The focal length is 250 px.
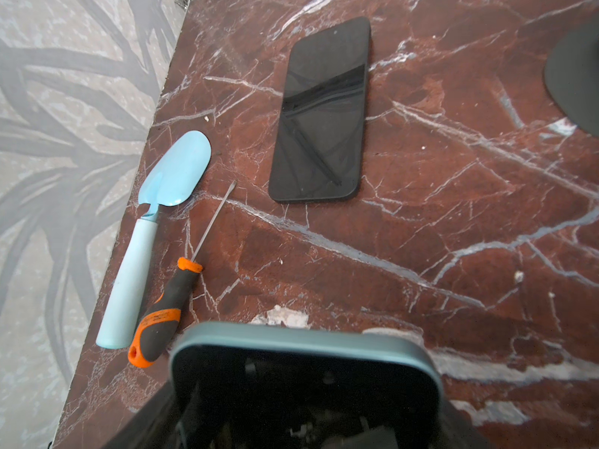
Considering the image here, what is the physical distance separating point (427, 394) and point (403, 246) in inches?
3.65

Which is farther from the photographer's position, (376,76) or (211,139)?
(211,139)

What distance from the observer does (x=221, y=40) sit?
1.002 feet

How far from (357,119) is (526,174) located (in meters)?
0.10

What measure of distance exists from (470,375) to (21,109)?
0.45m

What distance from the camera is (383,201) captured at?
16.2 centimetres

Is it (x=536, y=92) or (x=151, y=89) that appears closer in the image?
(x=536, y=92)

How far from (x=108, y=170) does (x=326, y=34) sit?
0.33 meters

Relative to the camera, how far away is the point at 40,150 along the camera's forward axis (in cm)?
28.4

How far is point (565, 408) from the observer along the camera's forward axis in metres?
0.10

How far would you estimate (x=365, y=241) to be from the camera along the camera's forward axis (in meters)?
0.16

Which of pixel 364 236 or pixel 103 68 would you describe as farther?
pixel 103 68

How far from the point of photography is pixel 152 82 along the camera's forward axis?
1.330 feet

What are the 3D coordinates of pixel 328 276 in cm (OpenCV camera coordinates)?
(1.9, 3.1, 16.3)

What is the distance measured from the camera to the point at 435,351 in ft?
0.42

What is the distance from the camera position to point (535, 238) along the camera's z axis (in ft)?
0.41

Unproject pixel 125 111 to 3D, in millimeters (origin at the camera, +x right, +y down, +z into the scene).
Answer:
(-255, -154, 367)
